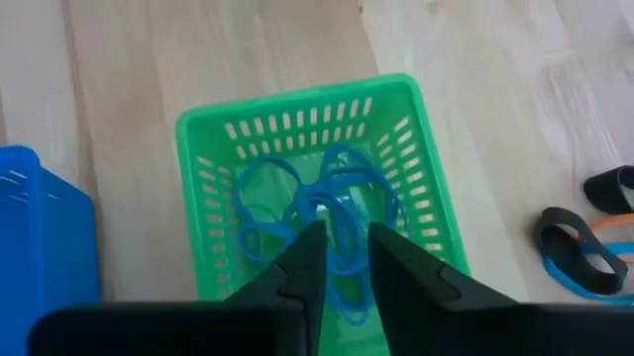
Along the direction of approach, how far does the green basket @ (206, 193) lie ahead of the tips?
Something like 4.2 cm.

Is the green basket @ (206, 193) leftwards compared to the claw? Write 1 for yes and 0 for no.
1

